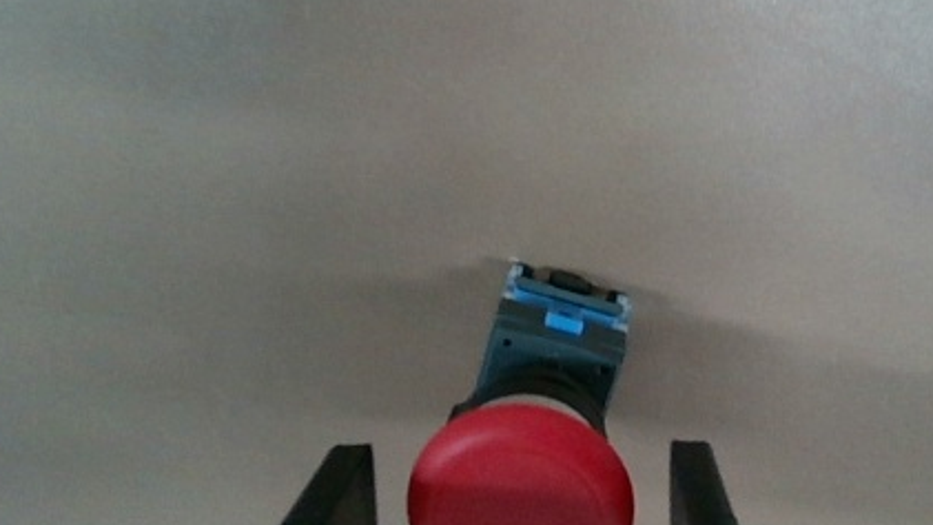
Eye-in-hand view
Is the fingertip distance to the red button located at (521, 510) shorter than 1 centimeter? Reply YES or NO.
NO
